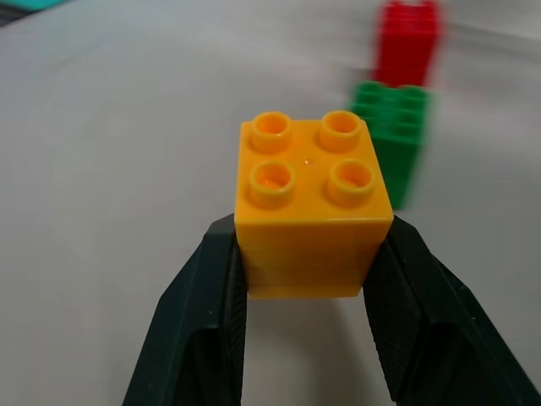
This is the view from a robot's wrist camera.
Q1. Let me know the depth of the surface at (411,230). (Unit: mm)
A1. 75

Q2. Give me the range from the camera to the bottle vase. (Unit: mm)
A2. not in the image

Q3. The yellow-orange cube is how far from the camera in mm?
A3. 72

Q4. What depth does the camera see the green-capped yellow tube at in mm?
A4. green-capped yellow tube not found

